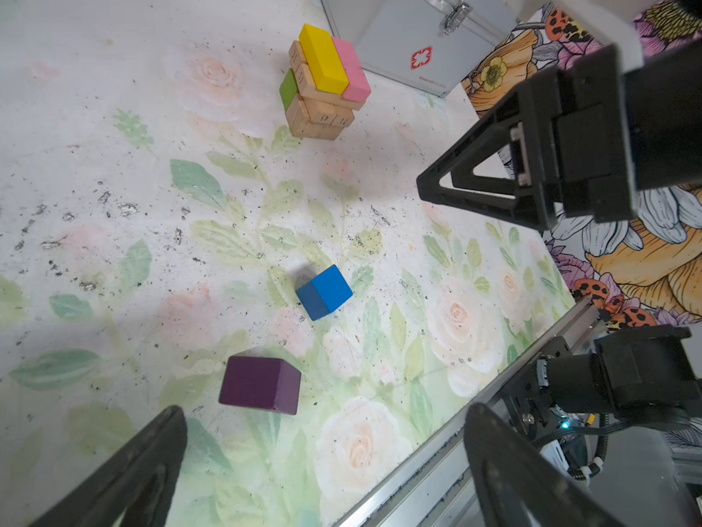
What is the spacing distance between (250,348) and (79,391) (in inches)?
3.91

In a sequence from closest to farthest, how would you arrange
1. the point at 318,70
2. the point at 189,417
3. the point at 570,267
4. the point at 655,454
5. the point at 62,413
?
the point at 62,413, the point at 189,417, the point at 318,70, the point at 655,454, the point at 570,267

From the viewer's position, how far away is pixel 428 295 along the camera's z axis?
360mm

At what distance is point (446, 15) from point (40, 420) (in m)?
0.56

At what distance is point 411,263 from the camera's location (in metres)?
0.36

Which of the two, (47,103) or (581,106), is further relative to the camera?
(47,103)

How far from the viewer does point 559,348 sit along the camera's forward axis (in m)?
0.48

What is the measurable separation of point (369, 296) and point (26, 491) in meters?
0.25

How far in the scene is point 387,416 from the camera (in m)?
0.27

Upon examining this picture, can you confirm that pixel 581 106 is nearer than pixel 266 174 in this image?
Yes

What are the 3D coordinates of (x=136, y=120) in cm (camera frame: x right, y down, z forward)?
(-17.4, -10.8, 22.6)

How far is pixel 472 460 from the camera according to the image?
0.10 meters

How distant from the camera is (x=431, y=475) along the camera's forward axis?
11.05 inches

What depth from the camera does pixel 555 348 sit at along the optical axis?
0.47m

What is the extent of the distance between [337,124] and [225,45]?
145mm

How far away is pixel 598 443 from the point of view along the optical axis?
435 mm

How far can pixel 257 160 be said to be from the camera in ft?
0.92

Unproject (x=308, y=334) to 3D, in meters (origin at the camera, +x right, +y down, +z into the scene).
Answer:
(-0.037, 0.056, 0.253)

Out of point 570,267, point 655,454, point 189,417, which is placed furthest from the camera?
point 570,267

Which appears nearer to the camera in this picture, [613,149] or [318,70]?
[613,149]

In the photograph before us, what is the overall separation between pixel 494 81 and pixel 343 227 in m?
0.62

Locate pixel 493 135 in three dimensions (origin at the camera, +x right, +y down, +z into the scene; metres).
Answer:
(0.074, -0.063, 0.160)

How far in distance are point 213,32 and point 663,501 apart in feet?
2.82
